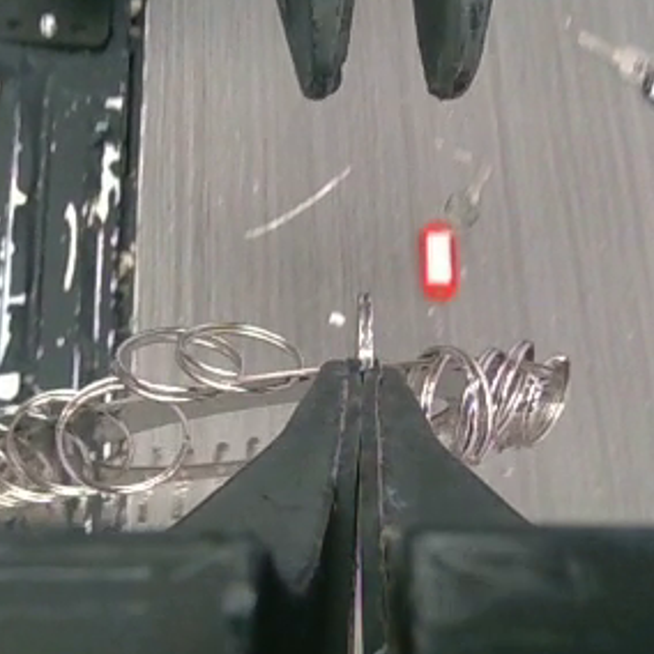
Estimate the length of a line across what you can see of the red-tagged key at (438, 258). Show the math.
Real size ≈ 4.9 cm
Edges: (436, 221), (441, 299)
Size in the image = √((441 − 436)² + (299 − 221)²) = 78 px
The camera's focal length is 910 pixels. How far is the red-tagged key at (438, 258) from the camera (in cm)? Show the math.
Depth = focal length × real size / size in the image = 910 × 4.9 / 78 = 57.2 cm
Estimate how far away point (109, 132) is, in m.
0.532
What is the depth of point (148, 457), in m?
0.486
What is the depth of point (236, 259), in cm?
52.7
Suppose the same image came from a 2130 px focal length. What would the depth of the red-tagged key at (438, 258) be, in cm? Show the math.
Depth = focal length × real size / size in the image = 2130 × 4.9 / 78 = 133.8 cm
